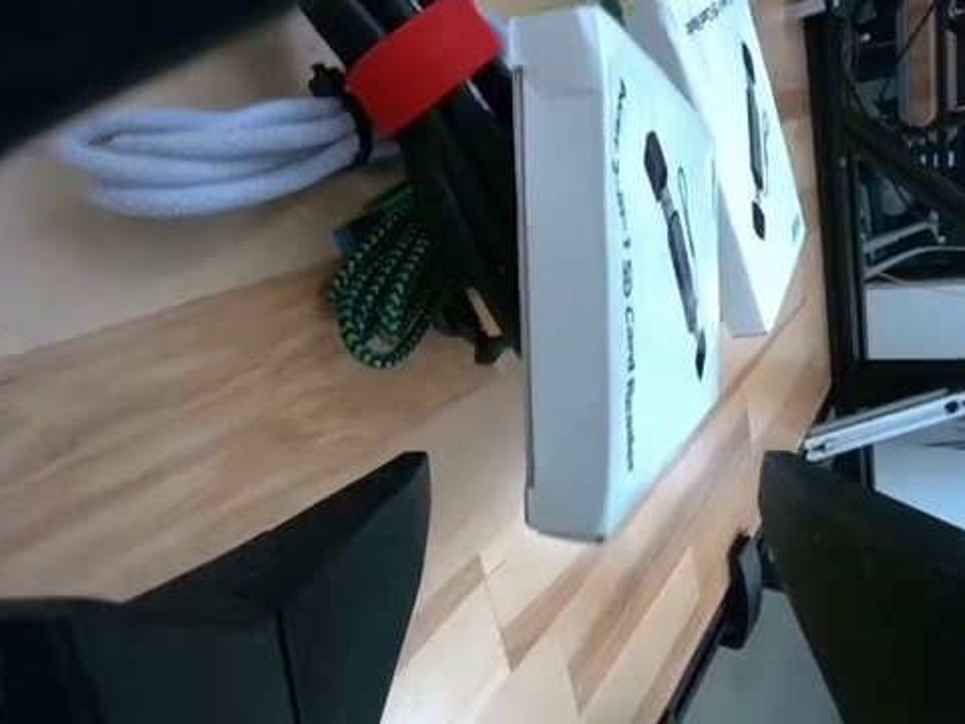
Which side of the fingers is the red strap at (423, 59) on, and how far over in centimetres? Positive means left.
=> 3.2
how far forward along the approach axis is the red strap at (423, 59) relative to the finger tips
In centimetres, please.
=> 3.5
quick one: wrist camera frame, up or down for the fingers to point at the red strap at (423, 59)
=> up
